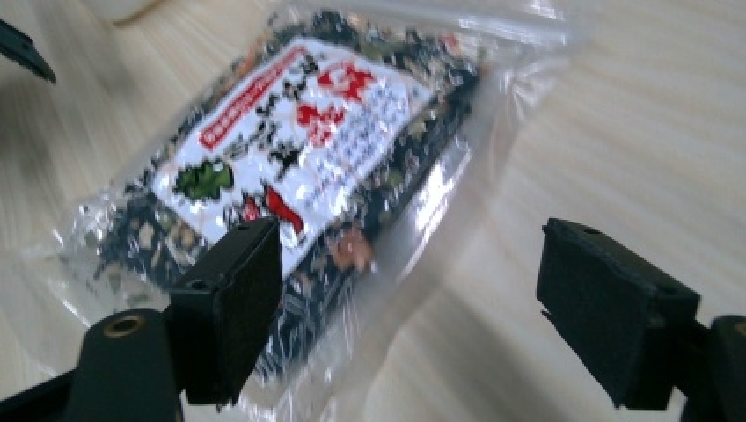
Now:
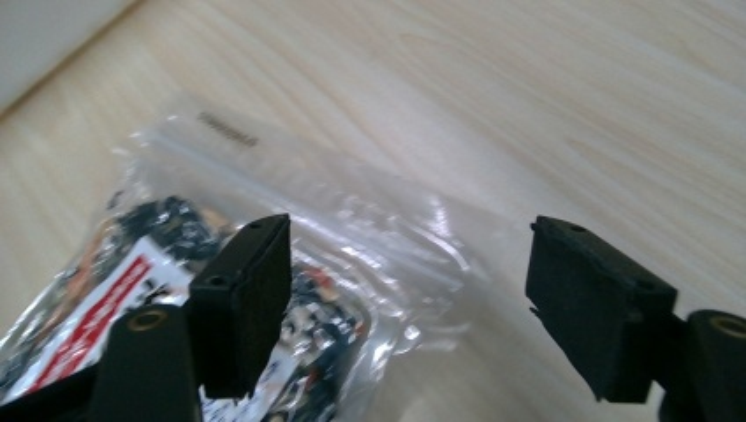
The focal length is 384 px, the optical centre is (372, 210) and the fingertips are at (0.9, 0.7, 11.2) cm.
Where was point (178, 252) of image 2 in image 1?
[330, 38]
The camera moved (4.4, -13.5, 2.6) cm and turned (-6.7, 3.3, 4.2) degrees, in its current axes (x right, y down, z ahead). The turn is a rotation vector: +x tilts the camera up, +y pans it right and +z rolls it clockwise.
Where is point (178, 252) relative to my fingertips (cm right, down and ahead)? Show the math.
In image 1: (330, 38)
Lens distortion: small
With the camera's turn undone = (330, 38) rotated by (6.7, -3.3, -4.2) degrees = (289, -16)
Disparity in y = -16 - 252 = -268 px
Pixels from centre = -16 - 210 = -226 px
Depth = (focal length * move down - pixels from centre * move ahead) / disparity = (384 * (-13.5) - (-226) * 2.6) / (-268) = (-5184 - (-587.6)) / (-268) = -4596.4 / (-268) = 17.2 cm
Right of the camera = (x - centre x) * depth / focal length = (178 - 372) * 17.2 / 384 = -8.7 cm
Down from the camera = (y - centre y) * depth / focal length = (252 - 210) * 17.2 / 384 = 1.9 cm
From the fingertips = (right, down, depth) - fingertips = (-8.7, 1.9, 17.2) - (0.9, 0.7, 11.2) = (-9.6, 1.2, 6.0) cm
Between the fingers? no
